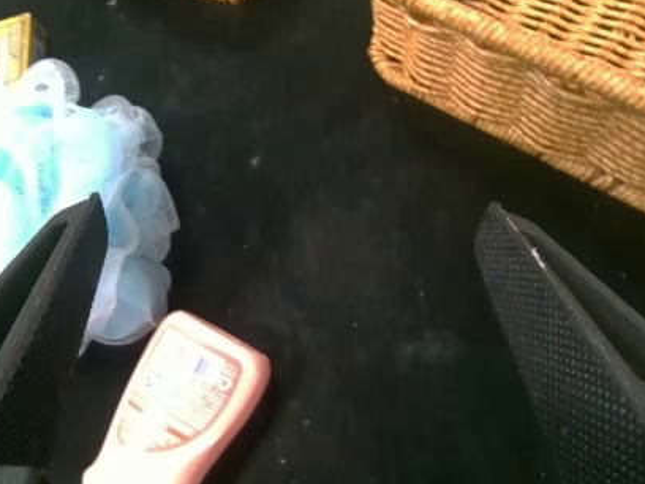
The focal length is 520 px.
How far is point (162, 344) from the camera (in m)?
0.231
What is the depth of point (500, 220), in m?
0.117
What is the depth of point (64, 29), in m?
0.336
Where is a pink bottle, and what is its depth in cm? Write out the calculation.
Position in the image: (177, 413)
Edge pixels: (119, 404), (220, 455)
Size in pixels = √((220 − 119)² + (455 − 404)²) = 113 px
Real size ≈ 5.1 cm
Distance = focal length × real size ÷ size in pixels = 520 × 5.1 ÷ 113 = 23.5 cm
